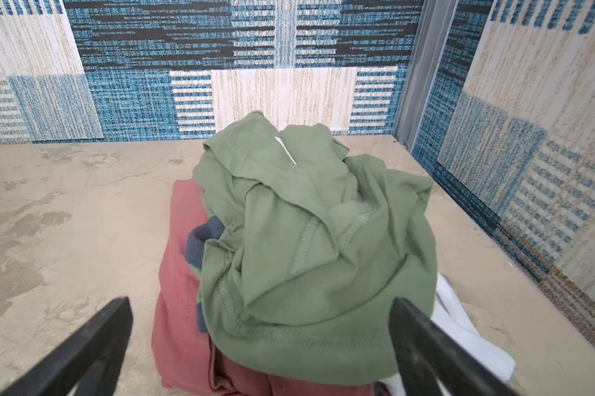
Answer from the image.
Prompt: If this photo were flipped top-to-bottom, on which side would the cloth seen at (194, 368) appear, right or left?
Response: left

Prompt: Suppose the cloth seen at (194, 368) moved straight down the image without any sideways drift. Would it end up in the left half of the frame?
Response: yes

